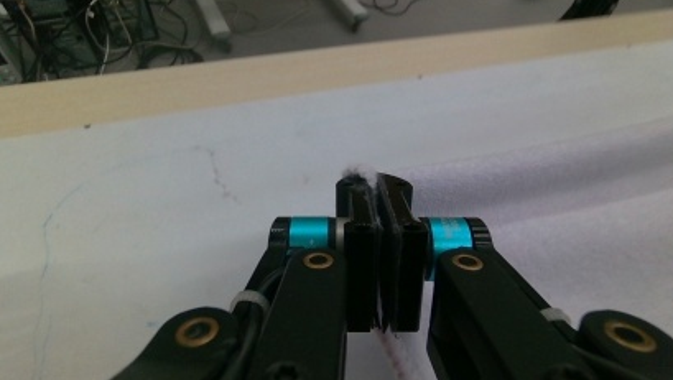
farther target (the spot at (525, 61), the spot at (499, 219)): spot at (525, 61)
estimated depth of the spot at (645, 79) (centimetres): 26.7
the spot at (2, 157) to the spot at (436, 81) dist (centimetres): 24.3
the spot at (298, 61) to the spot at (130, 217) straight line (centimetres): 15.2
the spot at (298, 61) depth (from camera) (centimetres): 24.8
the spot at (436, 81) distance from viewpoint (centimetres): 23.9
